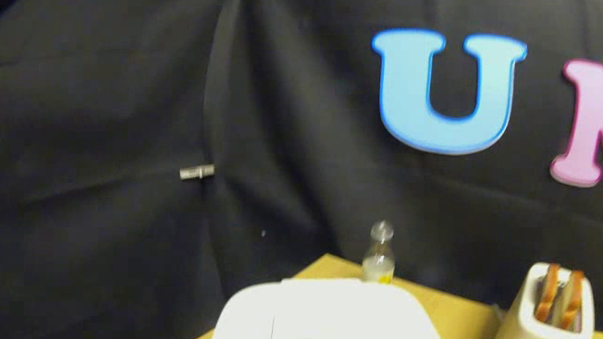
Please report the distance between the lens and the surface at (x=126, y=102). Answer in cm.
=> Around 67.1 cm.
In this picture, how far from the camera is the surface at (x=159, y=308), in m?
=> Around 0.752 m.
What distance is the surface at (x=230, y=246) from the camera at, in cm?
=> 89.1 cm or so.
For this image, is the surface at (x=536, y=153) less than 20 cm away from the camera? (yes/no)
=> no
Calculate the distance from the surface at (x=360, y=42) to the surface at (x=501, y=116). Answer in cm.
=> Around 37.2 cm.
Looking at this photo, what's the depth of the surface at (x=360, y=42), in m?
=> Its depth is about 0.642 m.
